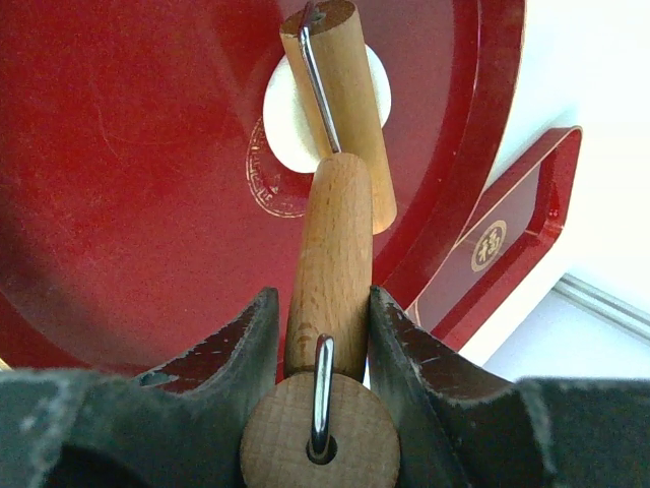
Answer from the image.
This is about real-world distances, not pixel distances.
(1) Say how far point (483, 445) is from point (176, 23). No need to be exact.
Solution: Around 167 millimeters
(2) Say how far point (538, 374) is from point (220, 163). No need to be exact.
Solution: Around 615 millimeters
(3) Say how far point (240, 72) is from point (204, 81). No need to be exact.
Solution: Around 16 millimeters
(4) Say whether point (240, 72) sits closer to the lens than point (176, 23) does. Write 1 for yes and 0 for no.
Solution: 0
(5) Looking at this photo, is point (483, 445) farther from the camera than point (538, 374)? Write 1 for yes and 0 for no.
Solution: 0
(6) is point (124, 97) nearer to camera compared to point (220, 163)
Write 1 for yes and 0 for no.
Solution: 1
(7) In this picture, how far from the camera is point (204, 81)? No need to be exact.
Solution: Around 171 millimeters
